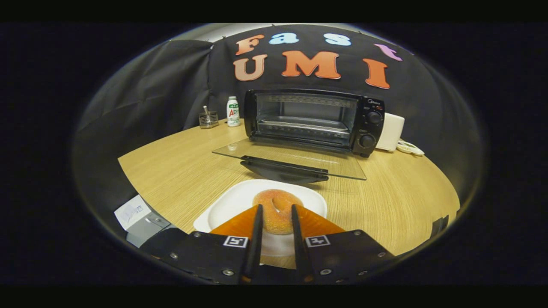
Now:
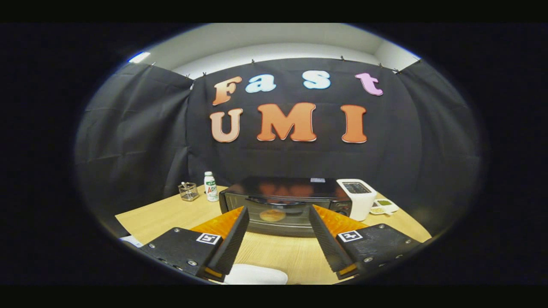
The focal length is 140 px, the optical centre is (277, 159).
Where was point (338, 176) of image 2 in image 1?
hidden
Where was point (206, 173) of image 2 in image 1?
[230, 97]
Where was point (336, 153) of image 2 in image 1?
[360, 92]
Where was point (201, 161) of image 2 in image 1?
[222, 97]
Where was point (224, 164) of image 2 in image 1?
hidden
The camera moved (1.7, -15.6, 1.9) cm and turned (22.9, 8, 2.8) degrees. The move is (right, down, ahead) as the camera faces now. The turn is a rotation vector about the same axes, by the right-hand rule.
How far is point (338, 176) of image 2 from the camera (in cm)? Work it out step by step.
In image 1: hidden, so can't triangulate
Depth ≈ 75.9 cm
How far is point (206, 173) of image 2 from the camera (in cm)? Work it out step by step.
In image 1: (230, 97)
Lens distortion: too large to triangulate
Depth ≈ 56.4 cm
